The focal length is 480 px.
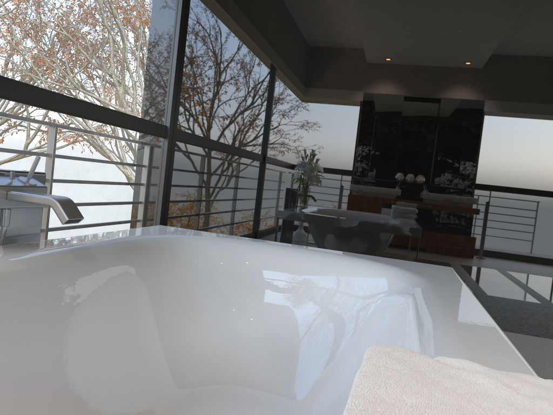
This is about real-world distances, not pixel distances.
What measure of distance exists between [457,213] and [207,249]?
5.94ft

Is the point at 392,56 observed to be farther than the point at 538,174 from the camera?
Yes

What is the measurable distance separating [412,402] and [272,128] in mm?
3088

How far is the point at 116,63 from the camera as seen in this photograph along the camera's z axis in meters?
17.4

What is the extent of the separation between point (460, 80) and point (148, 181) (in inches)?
197

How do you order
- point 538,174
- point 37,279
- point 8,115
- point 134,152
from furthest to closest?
1. point 134,152
2. point 8,115
3. point 538,174
4. point 37,279

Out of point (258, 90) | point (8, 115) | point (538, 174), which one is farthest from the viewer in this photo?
point (8, 115)

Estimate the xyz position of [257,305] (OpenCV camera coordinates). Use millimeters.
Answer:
(-77, 410, 1921)

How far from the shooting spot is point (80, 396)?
126 cm

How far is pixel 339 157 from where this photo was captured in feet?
10.6

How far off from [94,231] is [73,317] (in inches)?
123

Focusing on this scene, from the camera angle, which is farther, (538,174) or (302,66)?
(302,66)

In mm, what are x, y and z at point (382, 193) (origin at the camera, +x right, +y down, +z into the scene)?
(699, -59, 3171)

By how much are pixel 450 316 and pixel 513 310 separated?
7.21ft

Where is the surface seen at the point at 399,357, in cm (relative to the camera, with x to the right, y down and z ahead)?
(11, 13, 41)

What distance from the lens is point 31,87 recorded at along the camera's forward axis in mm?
2175

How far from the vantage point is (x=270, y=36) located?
3338 millimetres

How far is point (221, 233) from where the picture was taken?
11.3 feet

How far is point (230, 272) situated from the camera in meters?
1.95

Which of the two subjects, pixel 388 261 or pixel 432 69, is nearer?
pixel 388 261

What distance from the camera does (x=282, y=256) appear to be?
1.97 meters

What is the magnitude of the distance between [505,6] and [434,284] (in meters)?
2.27

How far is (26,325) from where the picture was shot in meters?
1.18
